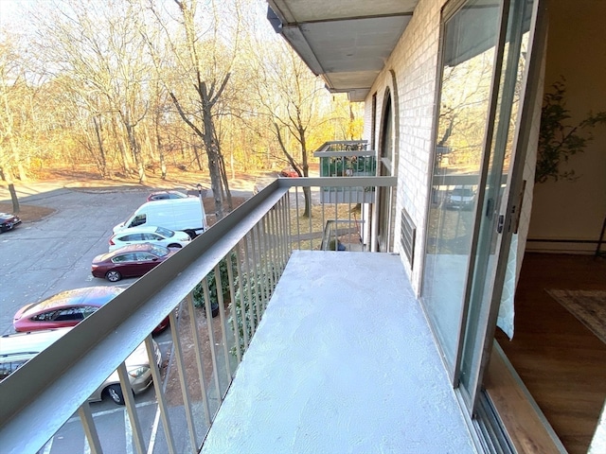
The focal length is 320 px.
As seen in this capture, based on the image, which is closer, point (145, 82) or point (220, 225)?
point (220, 225)

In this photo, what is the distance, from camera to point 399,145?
3.88m

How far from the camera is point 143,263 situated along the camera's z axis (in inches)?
285

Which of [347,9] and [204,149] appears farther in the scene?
[204,149]

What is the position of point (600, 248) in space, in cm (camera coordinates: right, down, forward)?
(262, 19, 283)

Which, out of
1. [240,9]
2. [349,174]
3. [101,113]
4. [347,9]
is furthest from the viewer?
[101,113]

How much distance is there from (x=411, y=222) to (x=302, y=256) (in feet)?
3.94

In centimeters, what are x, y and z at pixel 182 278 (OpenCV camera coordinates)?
(-46, 19, 121)

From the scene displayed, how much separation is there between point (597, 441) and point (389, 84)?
15.6 ft

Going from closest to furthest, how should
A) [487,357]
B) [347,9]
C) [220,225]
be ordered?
1. [487,357]
2. [220,225]
3. [347,9]

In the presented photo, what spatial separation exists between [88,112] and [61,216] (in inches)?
213

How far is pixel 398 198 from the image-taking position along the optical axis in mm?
3658

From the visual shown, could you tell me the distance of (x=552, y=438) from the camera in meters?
1.18

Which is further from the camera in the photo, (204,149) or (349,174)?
(204,149)

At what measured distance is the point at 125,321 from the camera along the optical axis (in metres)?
0.91

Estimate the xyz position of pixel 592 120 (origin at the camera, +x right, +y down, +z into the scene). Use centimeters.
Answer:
(228, -84, 253)

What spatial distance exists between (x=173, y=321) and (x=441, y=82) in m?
2.01

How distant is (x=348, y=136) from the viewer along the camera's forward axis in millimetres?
14922

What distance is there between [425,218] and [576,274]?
4.56ft

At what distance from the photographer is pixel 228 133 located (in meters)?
15.1

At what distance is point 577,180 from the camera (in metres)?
2.71

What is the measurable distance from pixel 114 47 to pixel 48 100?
152 inches

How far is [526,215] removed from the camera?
1.40 m
